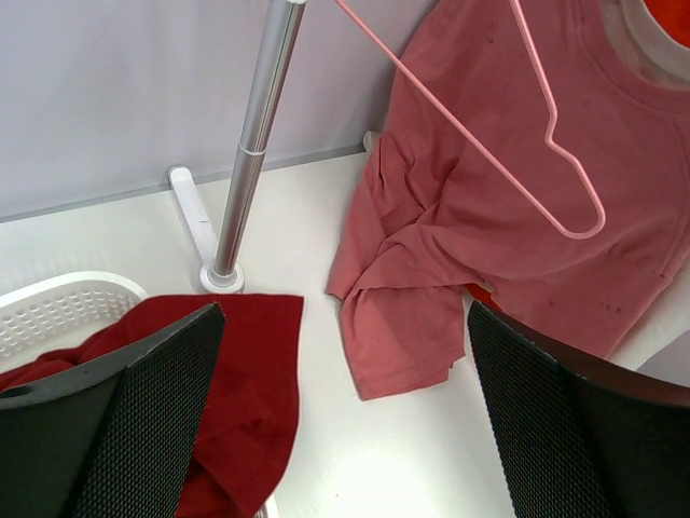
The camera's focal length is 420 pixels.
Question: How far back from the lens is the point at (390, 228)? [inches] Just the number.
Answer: 25

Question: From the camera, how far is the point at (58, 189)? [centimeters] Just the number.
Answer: 54

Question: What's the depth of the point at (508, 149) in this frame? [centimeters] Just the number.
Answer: 54

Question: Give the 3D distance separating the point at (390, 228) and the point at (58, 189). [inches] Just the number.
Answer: 18

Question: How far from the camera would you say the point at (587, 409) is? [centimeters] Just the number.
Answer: 8

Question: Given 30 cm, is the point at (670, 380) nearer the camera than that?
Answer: No

